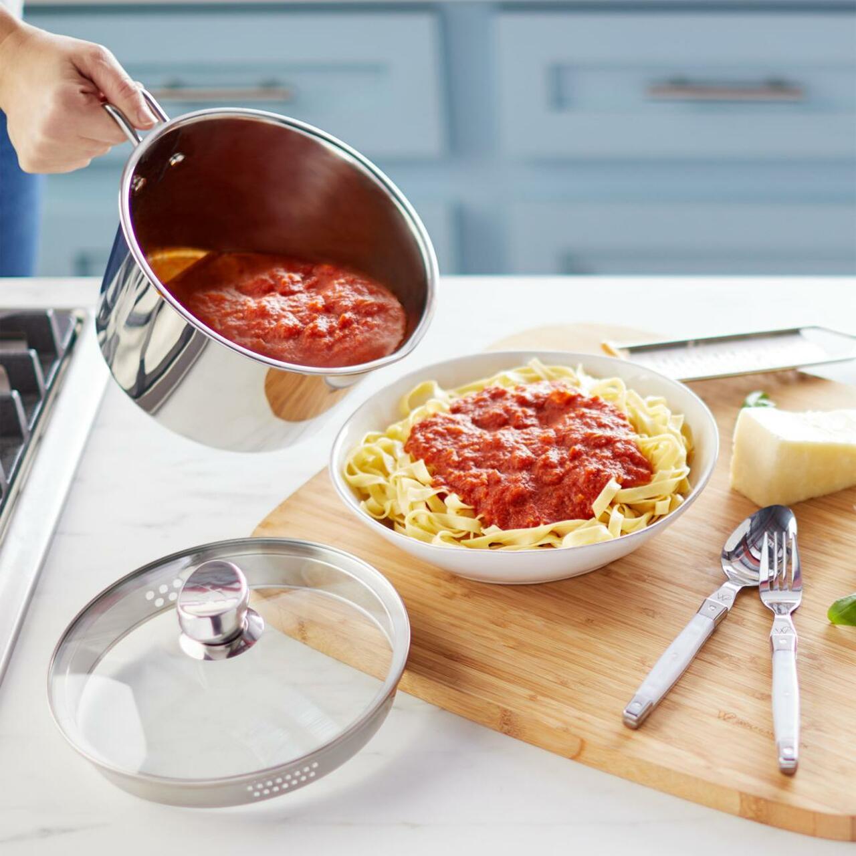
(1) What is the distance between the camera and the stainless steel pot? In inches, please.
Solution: About 38 inches
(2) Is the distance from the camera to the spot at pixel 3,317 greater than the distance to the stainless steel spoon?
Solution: Yes
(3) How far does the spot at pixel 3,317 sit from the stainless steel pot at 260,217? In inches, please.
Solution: About 9 inches
